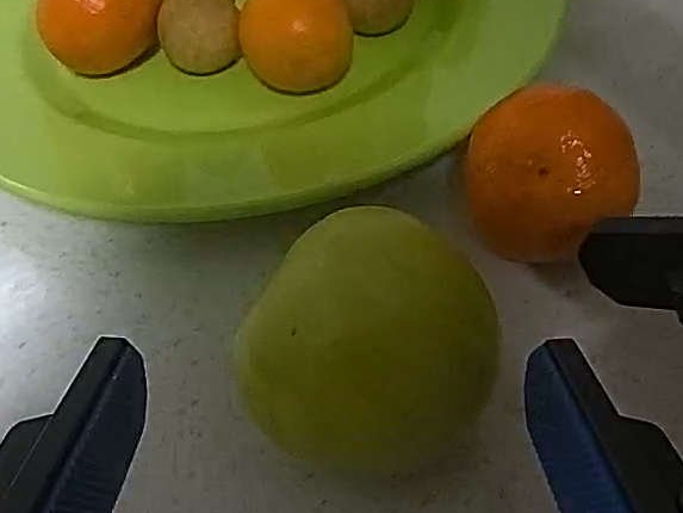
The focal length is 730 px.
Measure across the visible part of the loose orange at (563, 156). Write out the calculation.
Real size ≈ 4.3 cm
Edges: (473, 230), (617, 114)
Size in pixels = sqrt((617 - 473)^2 + (230 - 114)^2) = 185 px
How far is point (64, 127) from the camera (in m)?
0.20
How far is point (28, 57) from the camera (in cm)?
23.1
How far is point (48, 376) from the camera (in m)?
0.16
